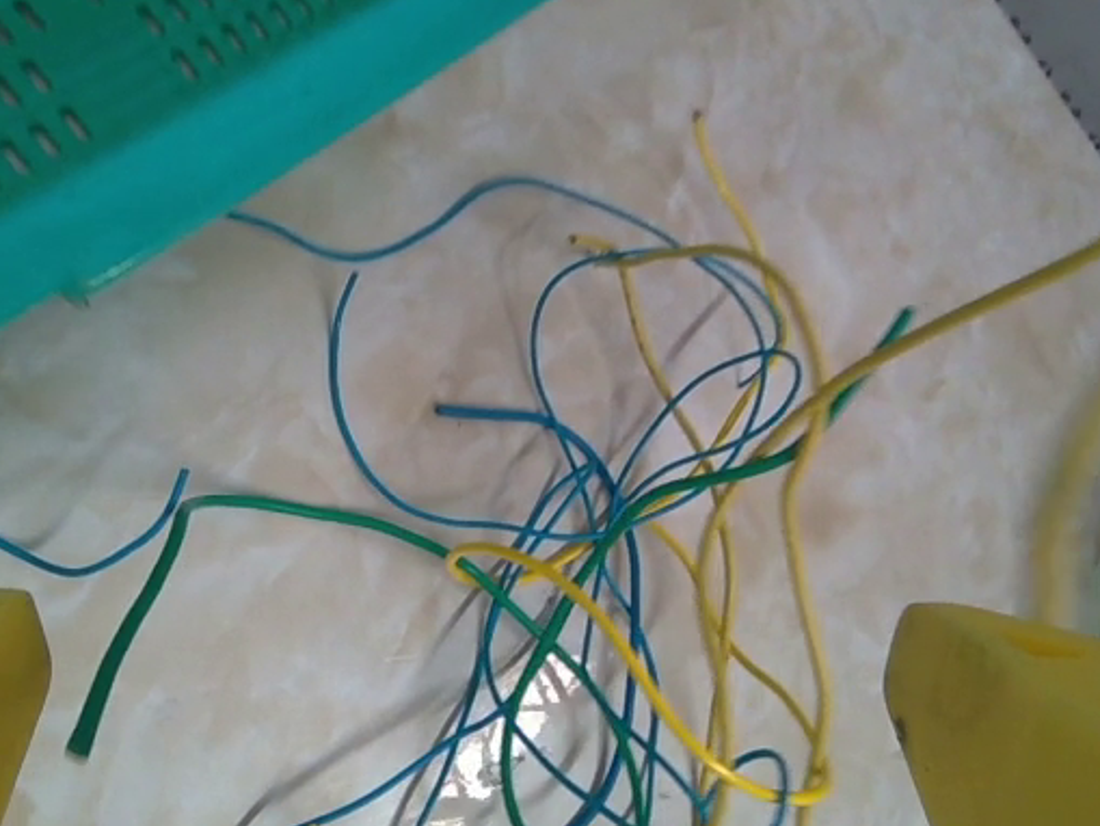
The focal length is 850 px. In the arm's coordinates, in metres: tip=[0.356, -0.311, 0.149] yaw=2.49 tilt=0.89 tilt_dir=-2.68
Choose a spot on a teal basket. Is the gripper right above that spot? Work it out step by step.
Teal basket: pixel (78, 20)
Spot straight below the gripper: (201, 617)
Gap right in the picture ≈ -0.050 m
Gap up in the picture ≈ 0.153 m
Picture right, in the arm's axes = (cos(yaw), sin(yaw)) = (cos(2.49), sin(2.49)) = (-0.795, 0.606)
Picture up, in the arm's axes = (-sin(yaw), cos(yaw)) = (-0.606, -0.795)
Move = gap right × picture right + gap up × picture up = -0.050 × (-0.795, 0.606) + 0.153 × (-0.606, -0.795) = (-0.053, -0.152) m
Goal = tip + move = (0.356, -0.311) + (-0.053, -0.152) = (0.303, -0.463) m
Length of the move = √((-0.053)² + (-0.152)²) = 0.161 m
Lined up (within 0.02 m)? 0.161 ≥ 0.02, so no
